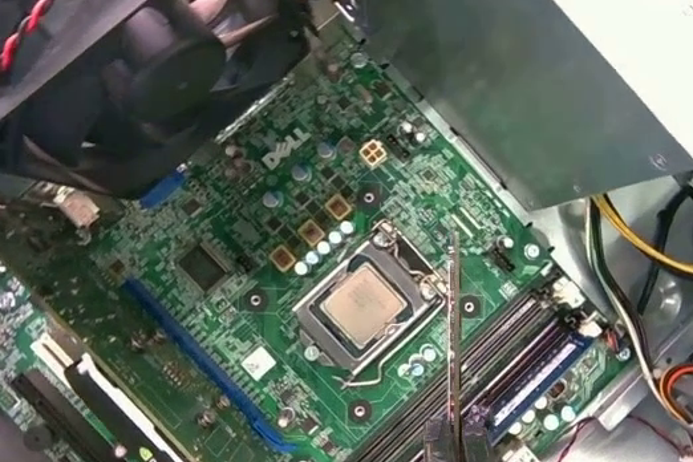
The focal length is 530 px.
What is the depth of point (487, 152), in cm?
26.3
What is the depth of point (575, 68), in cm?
14.7
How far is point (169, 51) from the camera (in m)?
0.148
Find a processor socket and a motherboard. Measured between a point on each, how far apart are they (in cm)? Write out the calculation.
Processor socket: pixel (367, 307), depth ~ 25.7 cm
Motherboard: pixel (226, 340), depth ~ 25.6 cm
Difference across the image ~ 7.1 cm
Depth difference = 25.7 - 25.6 = 0.1 cm
Distance = sqrt(difference across the image**2 + depth difference**2) = sqrt(7.1**2 + 0.1**2) = 7.1 cm
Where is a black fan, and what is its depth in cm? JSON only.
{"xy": [154, 55], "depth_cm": 14.7}
